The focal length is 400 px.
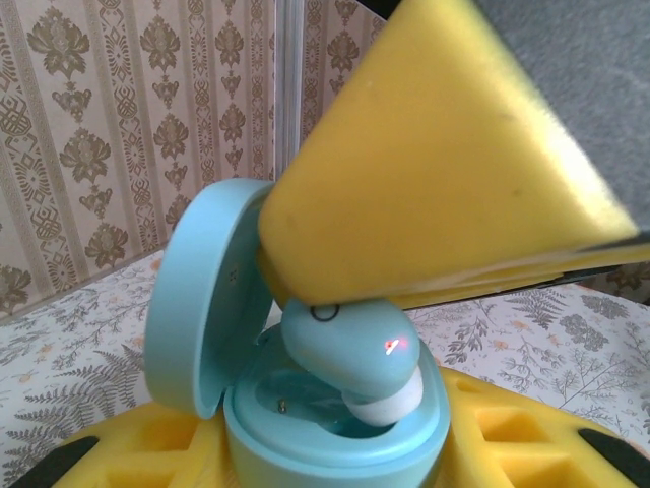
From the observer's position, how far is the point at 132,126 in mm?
572

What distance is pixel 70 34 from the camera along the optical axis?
0.468 meters

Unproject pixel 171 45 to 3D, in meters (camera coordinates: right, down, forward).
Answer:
(-0.235, -0.297, 0.585)

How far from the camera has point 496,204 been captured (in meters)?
0.039

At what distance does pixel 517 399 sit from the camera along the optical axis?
70 mm

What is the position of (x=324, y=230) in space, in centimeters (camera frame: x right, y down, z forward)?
(0.0, -0.2, 4.8)

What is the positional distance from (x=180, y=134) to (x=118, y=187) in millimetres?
135

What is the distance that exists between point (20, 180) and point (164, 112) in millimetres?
222

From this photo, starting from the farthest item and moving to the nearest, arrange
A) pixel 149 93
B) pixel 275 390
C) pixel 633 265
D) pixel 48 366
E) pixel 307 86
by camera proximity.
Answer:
pixel 307 86 → pixel 633 265 → pixel 149 93 → pixel 48 366 → pixel 275 390

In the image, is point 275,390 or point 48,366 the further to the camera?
point 48,366

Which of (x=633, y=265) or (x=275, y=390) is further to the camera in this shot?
(x=633, y=265)

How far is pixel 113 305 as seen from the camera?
0.506 metres

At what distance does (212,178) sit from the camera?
0.743 metres

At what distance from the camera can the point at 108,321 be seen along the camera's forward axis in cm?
47.9

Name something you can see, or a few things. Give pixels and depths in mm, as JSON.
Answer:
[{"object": "lid", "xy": [198, 295], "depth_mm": 50}, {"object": "open case", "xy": [306, 428], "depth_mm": 57}, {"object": "pale teal earbud", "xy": [355, 371], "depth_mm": 52}]

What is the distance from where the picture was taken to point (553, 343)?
0.501 meters

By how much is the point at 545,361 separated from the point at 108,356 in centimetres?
50.4

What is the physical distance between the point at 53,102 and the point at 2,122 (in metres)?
0.060
